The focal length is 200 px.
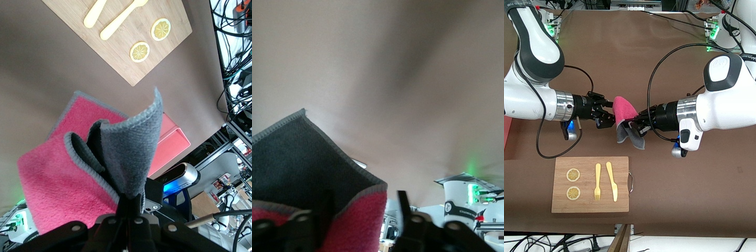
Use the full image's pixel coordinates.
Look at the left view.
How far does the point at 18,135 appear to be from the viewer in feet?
1.98

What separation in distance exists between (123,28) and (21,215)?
0.82 m

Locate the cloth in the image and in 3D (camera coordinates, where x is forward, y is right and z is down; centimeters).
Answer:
(125, 152), at (14.1, 0.0, 1.8)

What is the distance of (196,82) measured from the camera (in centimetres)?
84.1

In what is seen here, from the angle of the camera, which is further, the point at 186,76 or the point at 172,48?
the point at 186,76

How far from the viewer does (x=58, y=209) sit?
0.545 ft

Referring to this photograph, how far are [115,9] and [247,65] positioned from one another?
0.81m

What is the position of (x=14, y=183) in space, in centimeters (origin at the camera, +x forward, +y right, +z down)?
(75.4, -39.6, 20.7)

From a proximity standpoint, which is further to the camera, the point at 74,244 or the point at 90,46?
the point at 90,46

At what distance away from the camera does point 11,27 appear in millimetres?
406

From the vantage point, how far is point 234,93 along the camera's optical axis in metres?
1.11

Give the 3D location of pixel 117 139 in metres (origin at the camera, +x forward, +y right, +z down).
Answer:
(0.138, -0.005, 0.009)

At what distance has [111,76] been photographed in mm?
598

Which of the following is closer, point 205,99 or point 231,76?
point 231,76

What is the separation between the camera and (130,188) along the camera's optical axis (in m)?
0.15

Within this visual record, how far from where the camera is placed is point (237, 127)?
1.40 meters

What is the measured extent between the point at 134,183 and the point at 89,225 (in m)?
0.05

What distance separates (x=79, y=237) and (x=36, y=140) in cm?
59.4
